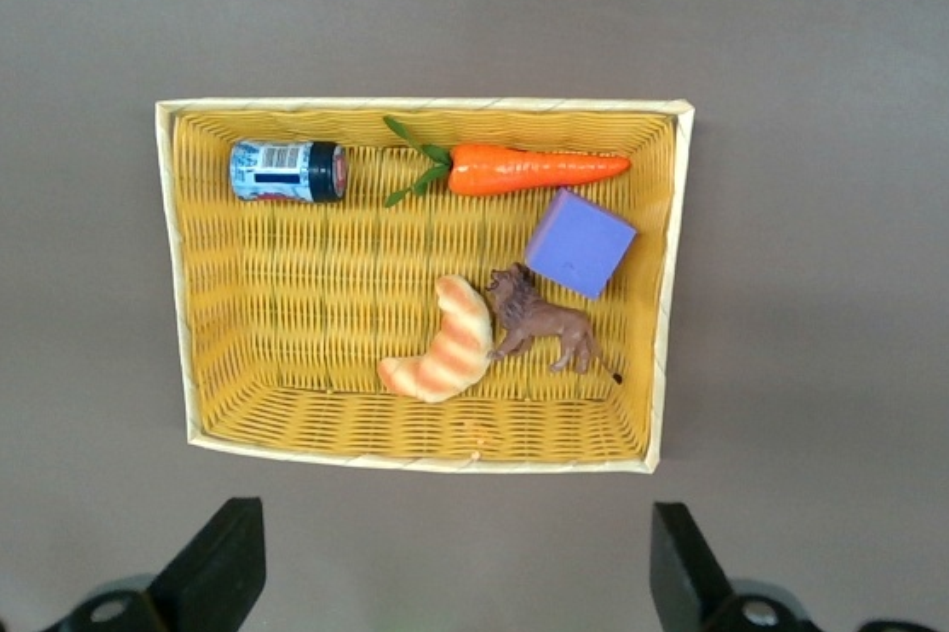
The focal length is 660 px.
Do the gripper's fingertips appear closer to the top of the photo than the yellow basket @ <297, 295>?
no

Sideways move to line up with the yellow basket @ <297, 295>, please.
left 16.8 centimetres

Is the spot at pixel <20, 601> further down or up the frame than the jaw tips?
down

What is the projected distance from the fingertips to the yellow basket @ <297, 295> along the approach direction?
40.9 centimetres

